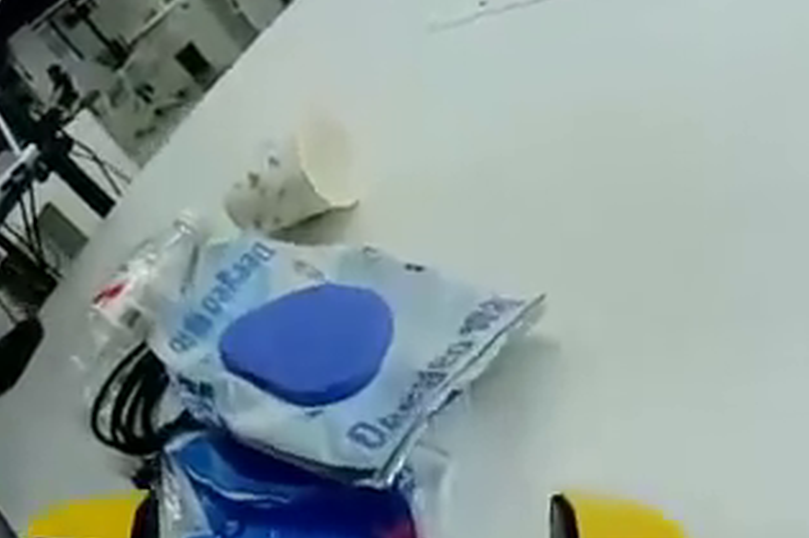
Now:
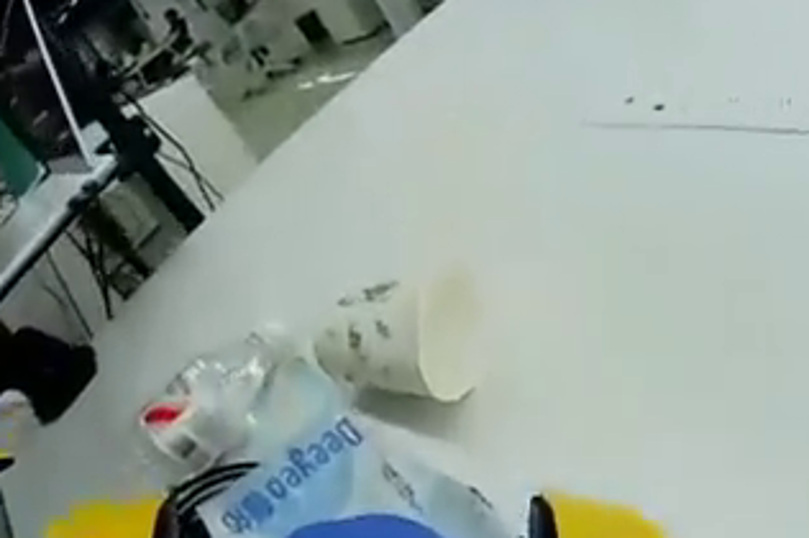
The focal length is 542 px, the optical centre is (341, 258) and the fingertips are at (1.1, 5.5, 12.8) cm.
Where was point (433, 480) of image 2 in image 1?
[336, 257]
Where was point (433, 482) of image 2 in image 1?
[337, 258]
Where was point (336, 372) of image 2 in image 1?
[246, 222]
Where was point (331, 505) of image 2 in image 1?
[256, 300]
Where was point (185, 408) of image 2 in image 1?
[127, 282]
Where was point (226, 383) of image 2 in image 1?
[159, 255]
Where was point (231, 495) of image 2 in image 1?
[174, 320]
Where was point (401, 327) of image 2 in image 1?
[288, 155]
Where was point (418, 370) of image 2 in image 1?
[308, 181]
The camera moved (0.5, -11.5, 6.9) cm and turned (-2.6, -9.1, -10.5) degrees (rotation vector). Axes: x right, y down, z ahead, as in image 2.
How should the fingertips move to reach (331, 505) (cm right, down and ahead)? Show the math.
Same point in image 1: (256, 300)
Lens distortion: too large to triangulate
Depth ≈ 24.6 cm
Right of the camera ≈ -0.5 cm
Down from the camera ≈ 12.1 cm
From the fingertips = (right, down, depth) − fingertips = (-0.5, 12.1, 24.6) − (1.1, 5.5, 12.8) = (-1.6, 6.6, 11.8) cm
If I closed now, would that point be between the fingertips? no
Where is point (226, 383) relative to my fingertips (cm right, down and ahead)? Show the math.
Same point in image 1: (159, 255)
Lens distortion: small
Corrected for the turn = (159, 255) rotated by (2.6, 9.1, 10.5) degrees = (256, 207)
Shift in y = 207 − 383 = -176 px
Pixels from centre = 207 − 258 = -51 px
Depth = (focal length × move down − pixels from centre × move ahead) / shift = (542 × (-11.5) − (-51) × 6.9) / (-176) = (-6233 − (-351.9)) / (-176) = -5881.1 / (-176) = 33.4 cm
Right of the camera ≈ -7.3 cm
Down from the camera ≈ 7.9 cm
From the fingertips = (right, down, depth) − fingertips = (-7.3, 7.9, 33.4) − (1.1, 5.5, 12.8) = (-8.4, 2.4, 20.6) cm
If I closed now, would that point be between the fingertips? no
